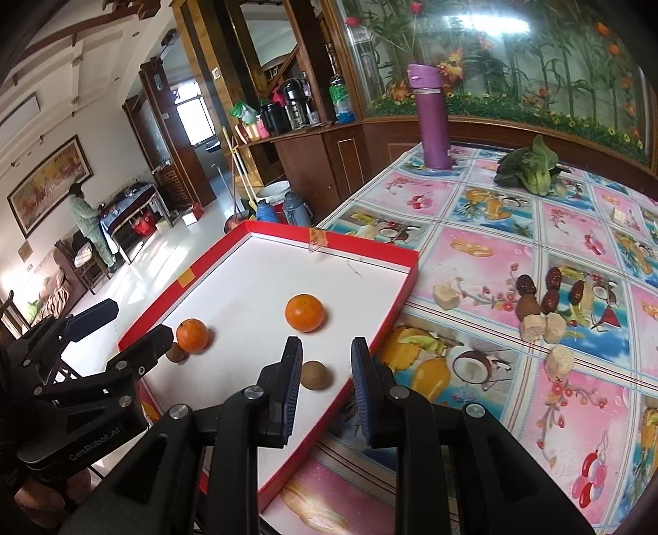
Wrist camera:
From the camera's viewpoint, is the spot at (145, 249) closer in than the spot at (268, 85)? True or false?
False

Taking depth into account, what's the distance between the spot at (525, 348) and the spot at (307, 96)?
1.88 m

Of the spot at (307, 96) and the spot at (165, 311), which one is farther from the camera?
The spot at (307, 96)

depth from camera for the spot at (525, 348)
0.16 m

